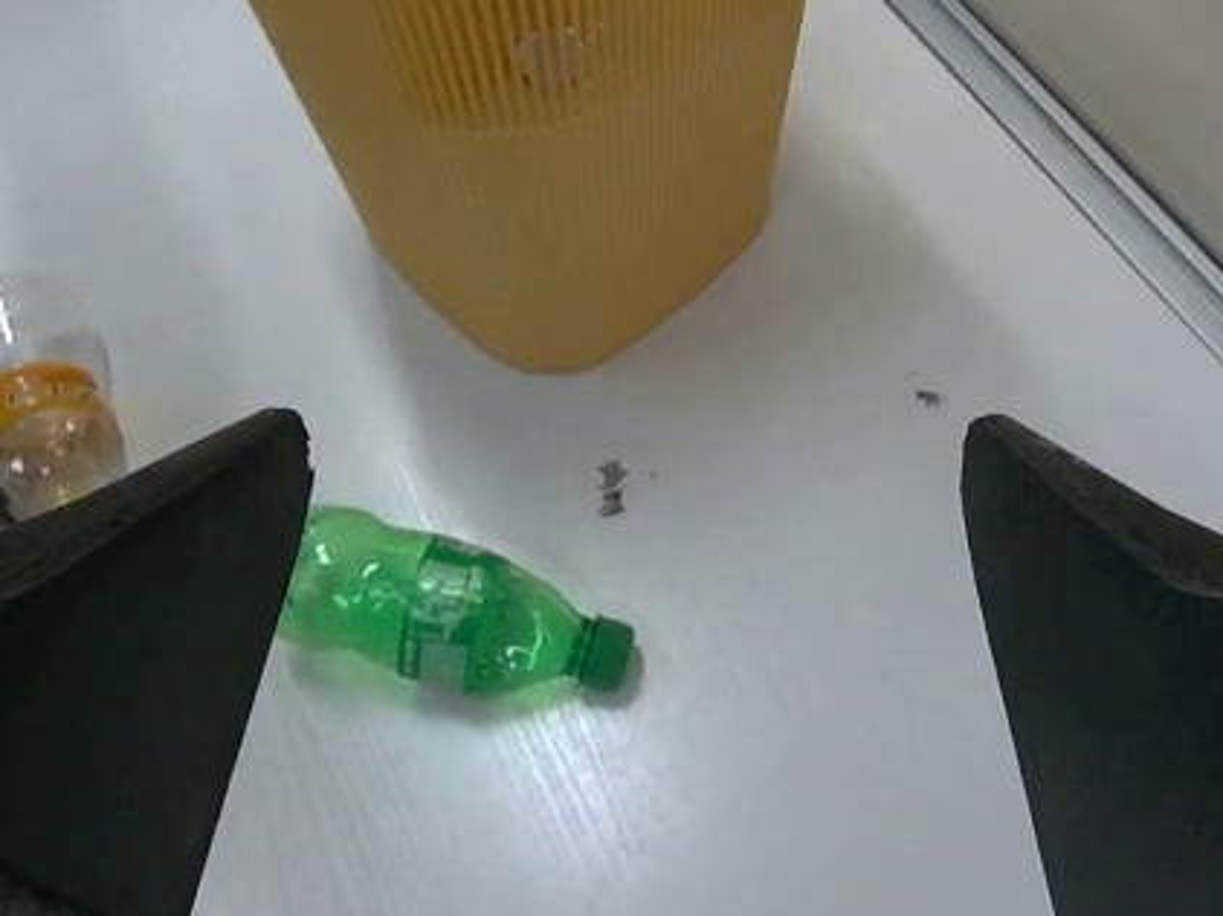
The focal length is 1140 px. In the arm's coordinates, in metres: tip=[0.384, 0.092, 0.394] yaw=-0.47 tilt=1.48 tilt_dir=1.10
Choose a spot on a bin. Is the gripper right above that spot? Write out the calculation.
Bin: pixel (537, 100)
Spot straight below the gripper: (659, 877)
Offset right in the picture ~ -0.045 m
Offset up in the picture ~ 0.227 m
Picture right, in the arm's axes = (cos(yaw), sin(yaw)) = (cos(-0.47), sin(-0.47)) = (0.892, -0.453)
Picture up, in the arm's axes = (-sin(yaw), cos(yaw)) = (0.453, 0.892)
Move = offset right * picture right + offset up * picture up = -0.045 * (0.892, -0.453) + 0.227 * (0.453, 0.892) = (0.063, 0.223) m
New position = tip + move = (0.384, 0.092) + (0.063, 0.223) = (0.447, 0.315) m
Length of the move = sqrt(0.063**2 + 0.223**2) = 0.232 m
Lined up (within 0.02 m)? 0.232 >= 0.02, so no
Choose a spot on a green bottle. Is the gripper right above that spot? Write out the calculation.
Green bottle: pixel (450, 610)
Spot straight below the gripper: (659, 877)
Offset right in the picture ~ -0.086 m
Offset up in the picture ~ 0.093 m
Picture right, in the arm's axes = (cos(yaw), sin(yaw)) = (cos(-0.47), sin(-0.47)) = (0.892, -0.453)
Picture up, in the arm's axes = (-sin(yaw), cos(yaw)) = (0.453, 0.892)
Move = offset right * picture right + offset up * picture up = -0.086 * (0.892, -0.453) + 0.093 * (0.453, 0.892) = (-0.035, 0.122) m
New position = tip + move = (0.384, 0.092) + (-0.035, 0.122) = (0.349, 0.214) m
Length of the move = sqrt((-0.035)**2 + 0.122**2) = 0.127 m
Lined up (within 0.02 m)? 0.127 >= 0.02, so no
